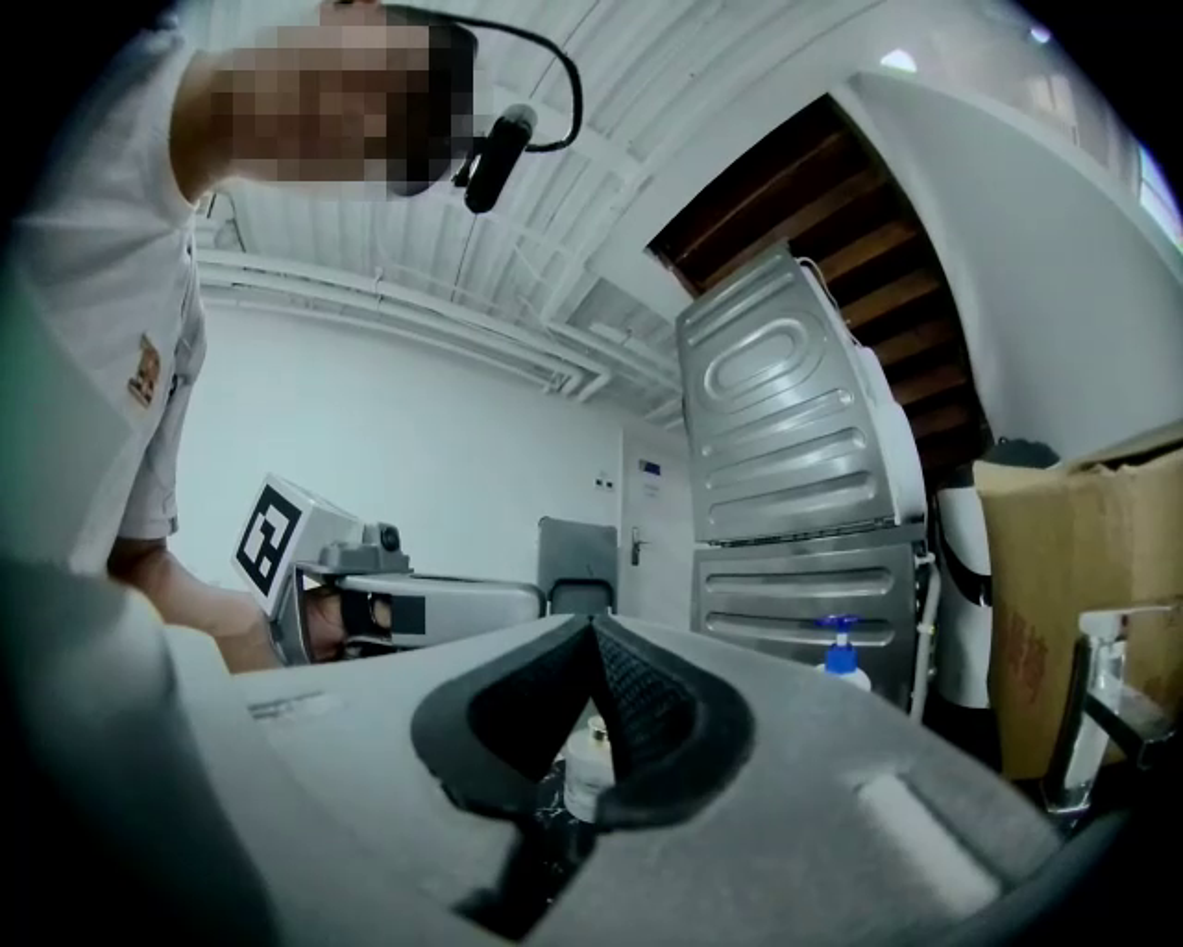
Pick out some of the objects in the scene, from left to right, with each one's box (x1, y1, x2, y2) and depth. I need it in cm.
gray chair: [536, 518, 617, 614], 188.0 cm
silver metal cabinet: [677, 246, 924, 708], 49.8 cm

